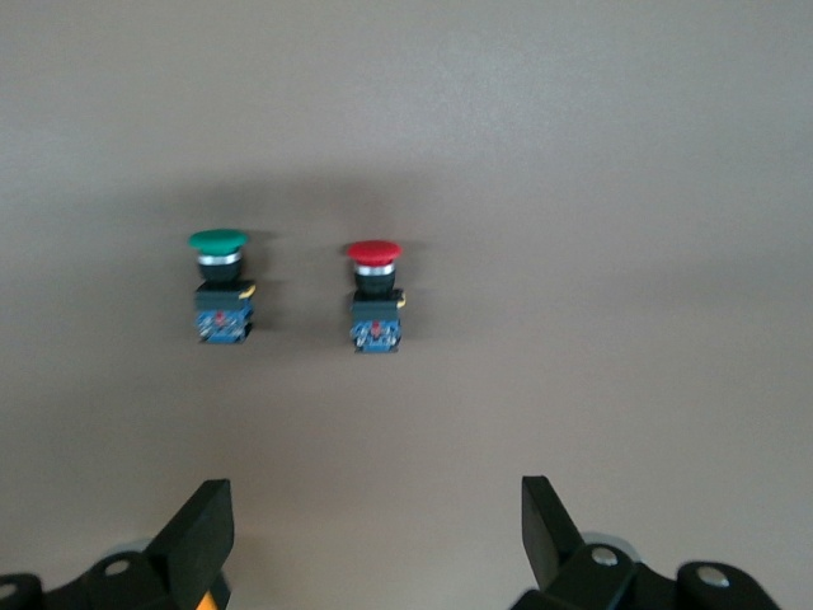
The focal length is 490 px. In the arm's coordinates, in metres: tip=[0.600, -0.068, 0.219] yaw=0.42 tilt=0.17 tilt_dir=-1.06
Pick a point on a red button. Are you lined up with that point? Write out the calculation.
Red button: at (376, 296)
Where the gripper would land: (386, 311)
Offset right in the picture ≈ -0.007 m
Offset up in the picture ≈ 0.010 m
Picture right, in the arm's axes = (cos(yaw), sin(yaw)) = (cos(0.42), sin(0.42)) = (0.913, 0.408)
Picture up, in the arm's axes = (-sin(yaw), cos(yaw)) = (-0.408, 0.913)
Move = offset right * picture right + offset up * picture up = -0.007 * (0.913, 0.408) + 0.010 * (-0.408, 0.913) = (-0.010, 0.006) m
Target = tip + move = (0.600, -0.068) + (-0.010, 0.006) = (0.590, -0.062) m
Length of the move = sqrt((-0.010)^2 + 0.006^2) = 0.012 m
Lined up (within 0.02 m)? 0.012 < 0.02, so yes
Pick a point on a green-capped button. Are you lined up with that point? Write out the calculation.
Green-capped button: at (221, 286)
Where the gripper would land: (386, 311)
Offset right in the picture ≈ -0.119 m
Offset up in the picture ≈ 0.018 m
Picture right, in the arm's axes = (cos(yaw), sin(yaw)) = (cos(0.42), sin(0.42)) = (0.913, 0.408)
Picture up, in the arm's axes = (-sin(yaw), cos(yaw)) = (-0.408, 0.913)
Move = offset right * picture right + offset up * picture up = -0.119 * (0.913, 0.408) + 0.018 * (-0.408, 0.913) = (-0.116, -0.032) m
Target = tip + move = (0.600, -0.068) + (-0.116, -0.032) = (0.484, -0.100) m
Length of the move = sqrt((-0.116)^2 + (-0.032)^2) = 0.120 m
Lined up (within 0.02 m)? 0.120 >= 0.02, so no
